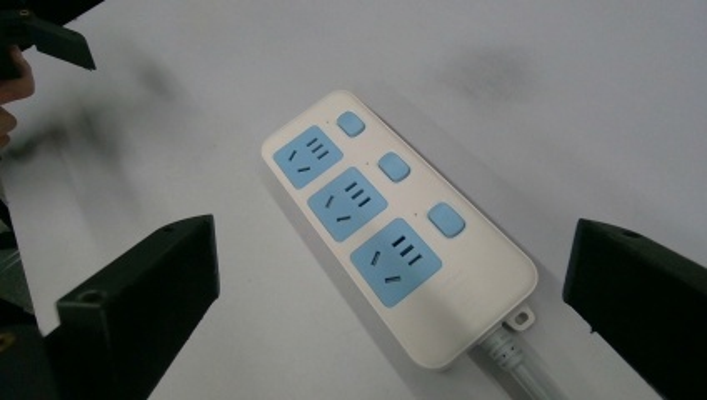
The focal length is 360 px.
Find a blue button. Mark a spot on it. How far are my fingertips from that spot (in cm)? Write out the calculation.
Where the fingertips would meet: pixel (381, 221), depth: about 11.2 cm
Blue button: pixel (442, 215), depth: about 18.1 cm
Forward = object depth - fingertip depth = 18.1 - 11.2 = 6.9 cm
Right of the fingertips: about 3.6 cm
Down from the fingertips: about 0.2 cm
Distance = sqrt(forward^2 + right^2 + down^2) = sqrt(6.9^2 + 3.6^2 + 0.2^2) = 7.8 cm
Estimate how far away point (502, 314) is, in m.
0.157
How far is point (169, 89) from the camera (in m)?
0.327
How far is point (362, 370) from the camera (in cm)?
18.6
